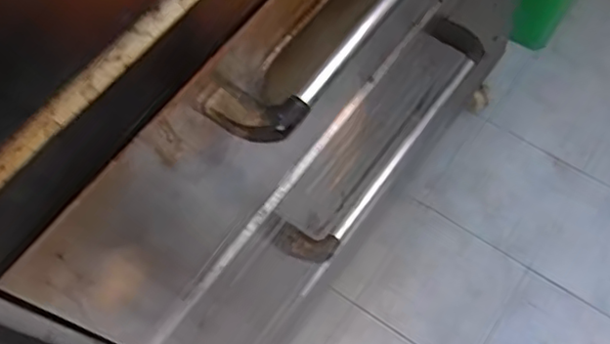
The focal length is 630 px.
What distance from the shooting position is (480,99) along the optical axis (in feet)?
5.22

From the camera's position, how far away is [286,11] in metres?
0.63

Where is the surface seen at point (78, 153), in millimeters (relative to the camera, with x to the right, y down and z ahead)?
(-173, -14, 515)

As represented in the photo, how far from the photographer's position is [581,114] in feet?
5.26

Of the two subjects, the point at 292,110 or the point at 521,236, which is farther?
the point at 521,236

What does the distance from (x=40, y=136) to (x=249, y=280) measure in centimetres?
98.3

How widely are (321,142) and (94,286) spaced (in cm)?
37.6

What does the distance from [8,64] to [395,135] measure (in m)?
0.68

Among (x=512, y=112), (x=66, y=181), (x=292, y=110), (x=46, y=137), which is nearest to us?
(x=46, y=137)

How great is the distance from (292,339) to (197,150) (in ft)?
2.88

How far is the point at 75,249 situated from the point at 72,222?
3.2 cm

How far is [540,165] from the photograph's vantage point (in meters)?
1.59

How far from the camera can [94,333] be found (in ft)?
2.16

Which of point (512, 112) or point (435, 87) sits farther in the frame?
point (512, 112)

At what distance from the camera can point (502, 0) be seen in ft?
4.79

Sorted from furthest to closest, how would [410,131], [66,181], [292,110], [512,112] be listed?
[512,112] → [410,131] → [292,110] → [66,181]

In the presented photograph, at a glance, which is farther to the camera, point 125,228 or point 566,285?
point 566,285

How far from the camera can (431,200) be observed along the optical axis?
1549mm

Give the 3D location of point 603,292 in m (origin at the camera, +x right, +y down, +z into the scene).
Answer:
(0.722, 0.293, 1.470)

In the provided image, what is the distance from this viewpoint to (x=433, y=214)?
153.9 cm

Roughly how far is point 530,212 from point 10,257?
1.31 meters

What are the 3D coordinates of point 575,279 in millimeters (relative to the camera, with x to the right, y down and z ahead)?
(656, 261, 1483)

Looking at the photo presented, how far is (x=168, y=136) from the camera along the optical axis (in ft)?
1.92
